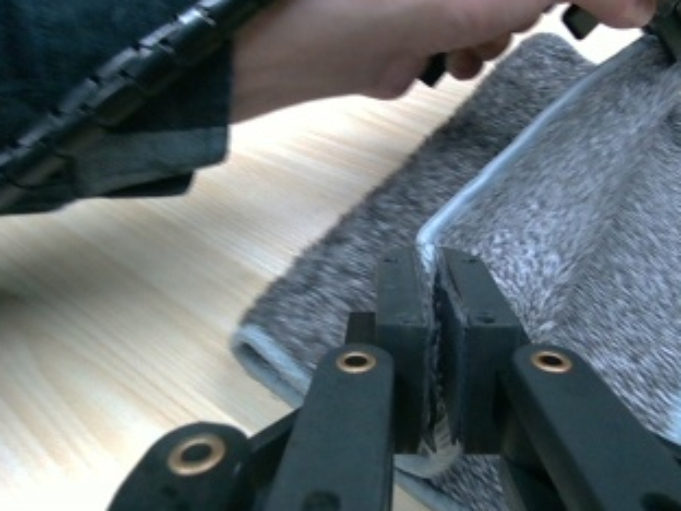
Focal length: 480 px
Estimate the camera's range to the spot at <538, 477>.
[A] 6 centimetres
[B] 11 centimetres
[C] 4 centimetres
[A]
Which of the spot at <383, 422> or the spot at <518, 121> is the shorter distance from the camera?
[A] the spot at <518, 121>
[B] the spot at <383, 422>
[B]
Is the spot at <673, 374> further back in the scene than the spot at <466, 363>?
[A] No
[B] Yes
[B]
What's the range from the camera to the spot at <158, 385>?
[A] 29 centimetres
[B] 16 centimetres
[B]
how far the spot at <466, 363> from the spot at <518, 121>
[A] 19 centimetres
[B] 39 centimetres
[A]
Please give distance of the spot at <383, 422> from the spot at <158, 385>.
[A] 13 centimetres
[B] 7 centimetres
[A]
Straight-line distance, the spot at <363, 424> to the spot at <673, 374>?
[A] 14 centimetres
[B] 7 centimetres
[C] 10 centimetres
[A]
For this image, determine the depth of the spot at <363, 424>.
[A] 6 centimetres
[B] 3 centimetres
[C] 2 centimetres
[A]
